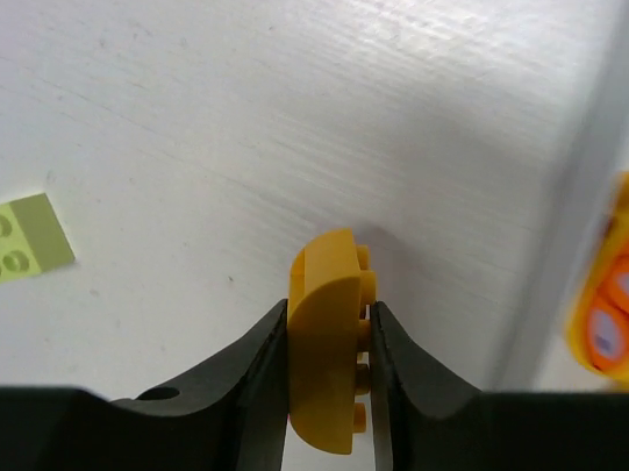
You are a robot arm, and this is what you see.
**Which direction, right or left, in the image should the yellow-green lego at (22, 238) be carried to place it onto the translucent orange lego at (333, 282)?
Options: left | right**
right

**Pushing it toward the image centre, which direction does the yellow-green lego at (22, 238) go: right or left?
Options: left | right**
right

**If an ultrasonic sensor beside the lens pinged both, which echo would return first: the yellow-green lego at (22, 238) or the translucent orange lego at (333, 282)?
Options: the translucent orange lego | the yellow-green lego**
the translucent orange lego

